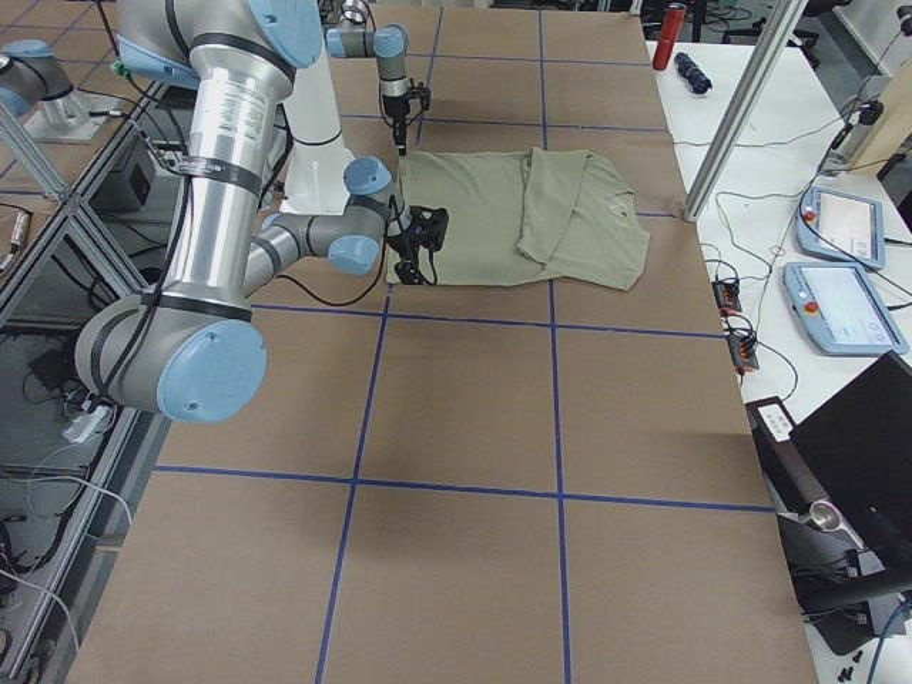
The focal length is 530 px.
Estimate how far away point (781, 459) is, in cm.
109.0
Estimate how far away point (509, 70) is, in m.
1.897
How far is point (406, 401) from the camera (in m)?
1.121
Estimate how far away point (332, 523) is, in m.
0.980
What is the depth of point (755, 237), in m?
1.561
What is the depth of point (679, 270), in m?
1.343
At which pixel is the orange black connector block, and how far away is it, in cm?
(726, 291), 137.9 cm
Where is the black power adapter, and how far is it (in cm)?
(771, 421), 113.8 cm
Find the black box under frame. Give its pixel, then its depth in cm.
(121, 190), 238.6 cm
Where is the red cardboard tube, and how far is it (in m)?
(673, 23), 1.956 m
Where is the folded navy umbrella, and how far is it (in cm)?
(691, 71), 203.3 cm
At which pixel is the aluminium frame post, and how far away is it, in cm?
(783, 23), 102.1 cm
